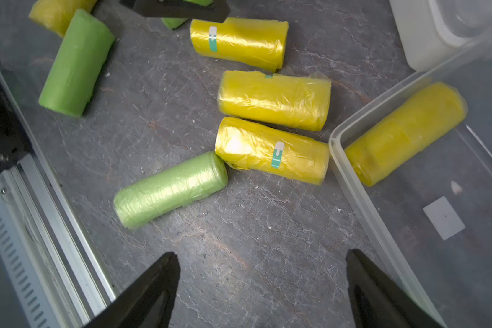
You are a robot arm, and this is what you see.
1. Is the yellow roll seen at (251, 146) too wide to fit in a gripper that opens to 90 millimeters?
nope
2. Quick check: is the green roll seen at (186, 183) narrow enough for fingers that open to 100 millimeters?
yep
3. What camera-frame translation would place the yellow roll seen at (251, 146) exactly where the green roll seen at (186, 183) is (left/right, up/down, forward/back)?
left by 80 millimeters, down by 42 millimeters and forward by 4 millimeters
